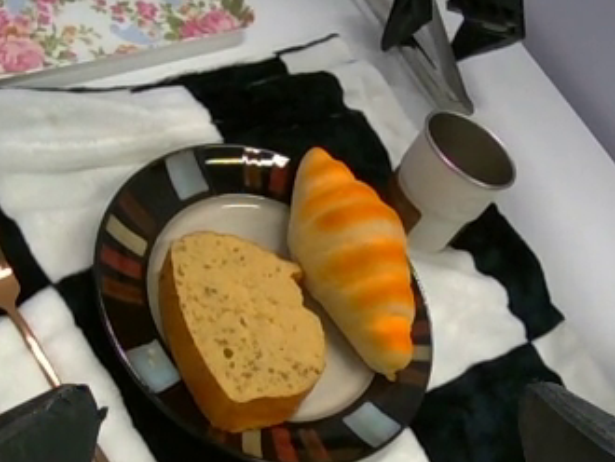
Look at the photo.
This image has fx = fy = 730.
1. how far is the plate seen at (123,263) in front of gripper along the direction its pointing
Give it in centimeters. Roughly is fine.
about 20 centimeters
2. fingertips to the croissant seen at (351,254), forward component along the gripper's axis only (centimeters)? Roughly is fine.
about 23 centimeters
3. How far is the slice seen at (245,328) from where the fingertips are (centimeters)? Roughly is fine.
about 26 centimeters
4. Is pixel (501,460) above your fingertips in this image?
no
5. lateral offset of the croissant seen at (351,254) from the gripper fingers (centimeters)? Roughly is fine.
right by 2 centimeters
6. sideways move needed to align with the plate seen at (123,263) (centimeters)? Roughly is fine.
left by 11 centimeters
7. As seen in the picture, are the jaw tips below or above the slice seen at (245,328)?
below
